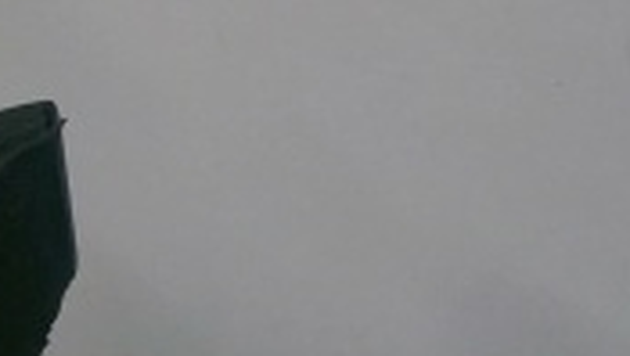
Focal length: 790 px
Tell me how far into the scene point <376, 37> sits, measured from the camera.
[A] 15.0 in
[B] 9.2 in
B

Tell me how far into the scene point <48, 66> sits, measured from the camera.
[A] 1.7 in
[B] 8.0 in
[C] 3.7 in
B

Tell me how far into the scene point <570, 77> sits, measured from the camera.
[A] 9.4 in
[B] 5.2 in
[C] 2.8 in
A

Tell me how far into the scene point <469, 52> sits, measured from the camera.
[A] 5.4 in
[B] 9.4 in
B

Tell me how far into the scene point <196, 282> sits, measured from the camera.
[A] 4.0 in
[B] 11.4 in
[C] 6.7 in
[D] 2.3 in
C

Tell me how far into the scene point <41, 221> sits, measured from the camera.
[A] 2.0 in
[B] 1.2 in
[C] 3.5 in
C

